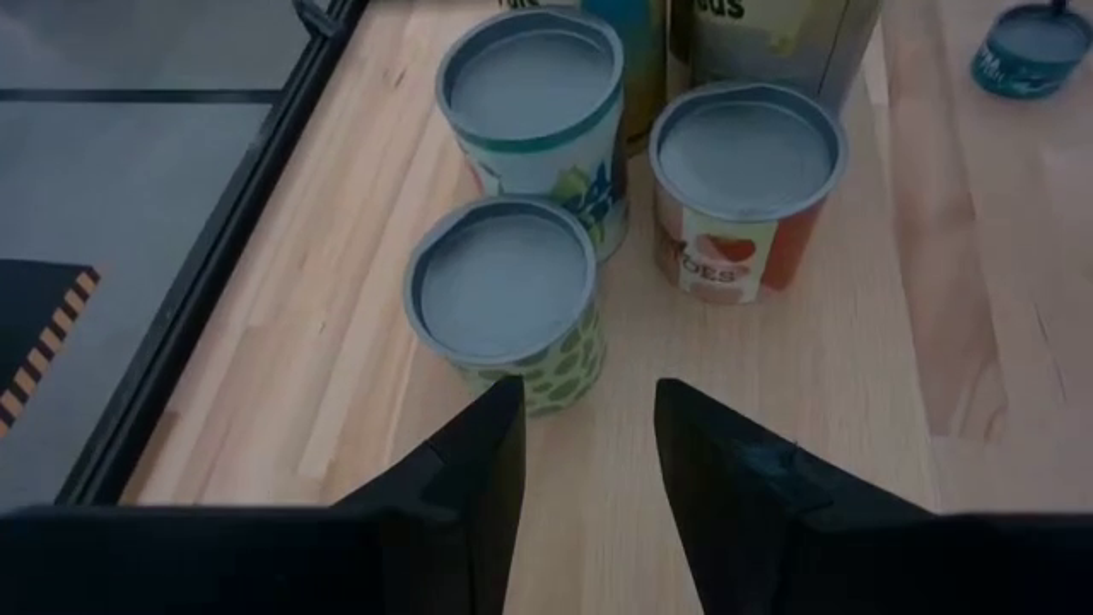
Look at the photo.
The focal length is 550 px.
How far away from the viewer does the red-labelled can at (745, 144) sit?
around 19.5 centimeters
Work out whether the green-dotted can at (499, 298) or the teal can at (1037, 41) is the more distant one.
the teal can
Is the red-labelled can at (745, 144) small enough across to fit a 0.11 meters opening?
yes
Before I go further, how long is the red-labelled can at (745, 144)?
around 8.0 centimeters
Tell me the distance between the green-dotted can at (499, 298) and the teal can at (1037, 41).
around 47.3 centimeters
